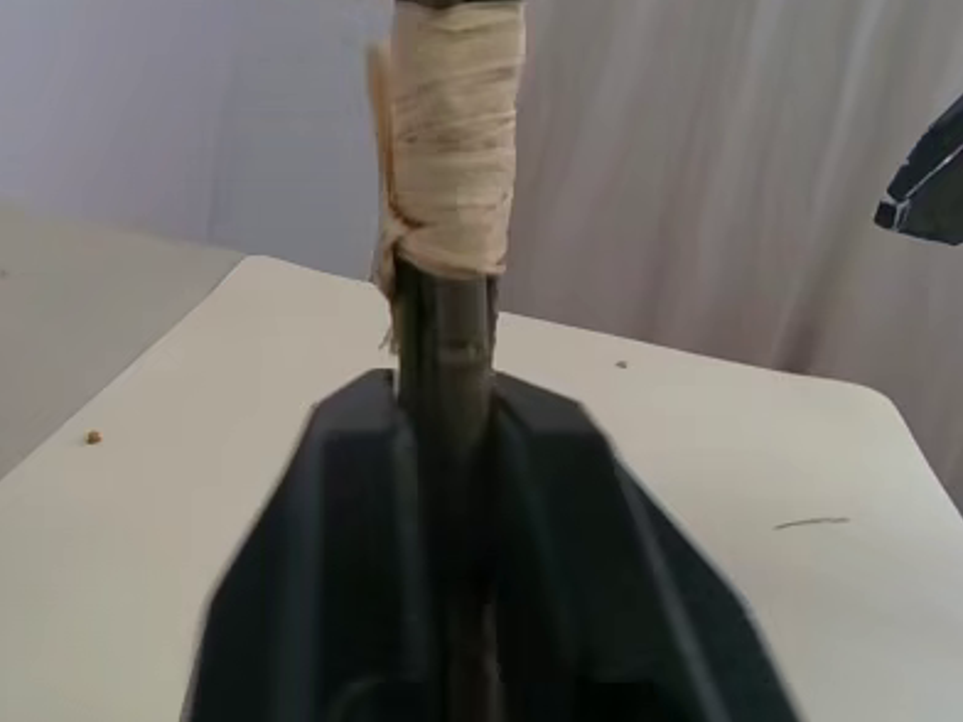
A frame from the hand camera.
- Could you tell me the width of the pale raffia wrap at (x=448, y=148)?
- roughly 1.2 centimetres
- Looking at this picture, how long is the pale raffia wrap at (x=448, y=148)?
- roughly 2.3 centimetres
